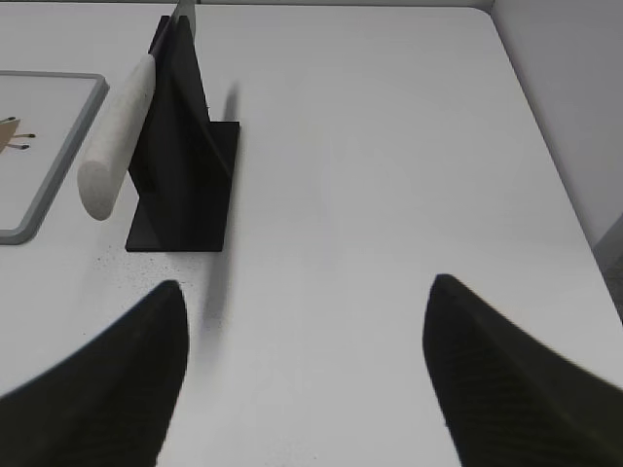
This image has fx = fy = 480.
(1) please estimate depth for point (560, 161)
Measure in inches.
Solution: 18.1 inches.
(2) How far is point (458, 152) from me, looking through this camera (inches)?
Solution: 18.2 inches.
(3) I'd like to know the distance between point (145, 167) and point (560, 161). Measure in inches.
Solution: 14.8 inches.
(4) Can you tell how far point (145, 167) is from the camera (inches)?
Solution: 12.2 inches.
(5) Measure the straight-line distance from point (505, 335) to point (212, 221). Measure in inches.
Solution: 13.3 inches.
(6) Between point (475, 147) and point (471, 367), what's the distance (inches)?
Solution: 15.9 inches.
